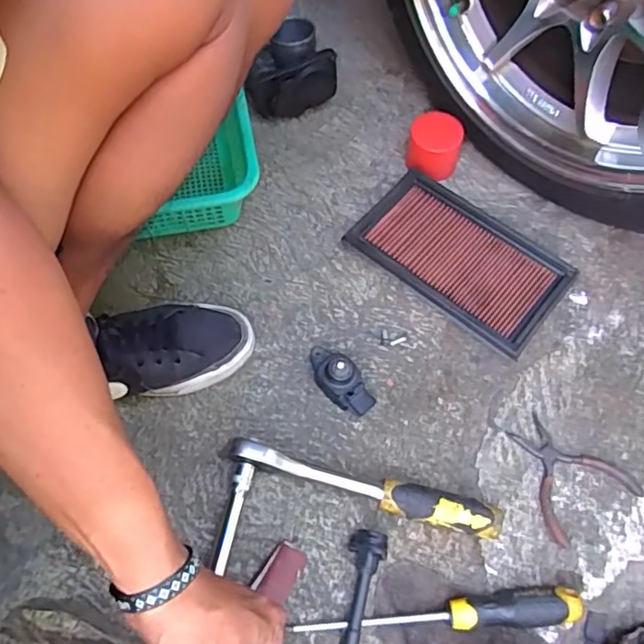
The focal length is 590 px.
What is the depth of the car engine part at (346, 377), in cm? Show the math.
Edge pixels: (313, 347), (366, 412)
True size parallel to the image plane ≈ 8.6 cm
Size in pixels = √((366 - 313)² + (412 - 347)²) = 84 px
Depth = focal length × true size / size in pixels = 590 × 8.6 / 84 = 60.4 cm
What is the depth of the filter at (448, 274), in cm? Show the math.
Edge pixels: (376, 202), (544, 319)
True size parallel to the image plane ≈ 23.6 cm
Size in pixels = √((544 - 376)² + (319 - 202)²) = 205 px
Depth = focal length × true size / size in pixels = 590 × 23.6 / 205 = 67.9 cm
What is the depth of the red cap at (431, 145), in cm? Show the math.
Edge pixels: (447, 113), (429, 178)
True size parallel to the image plane ≈ 8.4 cm
Size in pixels = √((447 - 429)² + (178 - 113)²) = 67 px
Depth = focal length × true size / size in pixels = 590 × 8.4 / 67 = 74.0 cm
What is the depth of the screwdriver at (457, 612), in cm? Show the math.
Edge pixels: (287, 627), (584, 604)
True size parallel to the image plane ≈ 25.8 cm
Size in pixels = √((584 - 287)² + (627 - 604)²) = 298 px
Depth = focal length × true size / size in pixels = 590 × 25.8 / 298 = 51.1 cm
